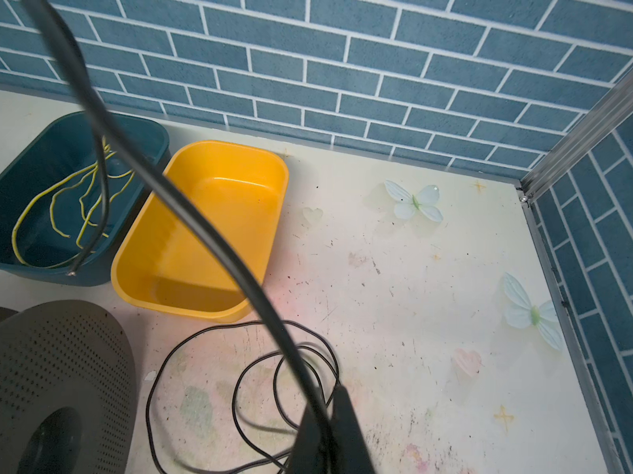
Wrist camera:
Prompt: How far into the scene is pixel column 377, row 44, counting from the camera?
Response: 41cm

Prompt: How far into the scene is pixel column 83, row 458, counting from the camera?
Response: 20cm

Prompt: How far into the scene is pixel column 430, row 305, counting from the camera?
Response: 38cm

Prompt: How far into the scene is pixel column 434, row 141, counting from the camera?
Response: 52cm

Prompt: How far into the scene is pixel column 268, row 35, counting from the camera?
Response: 42cm

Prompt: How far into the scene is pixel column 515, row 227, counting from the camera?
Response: 47cm

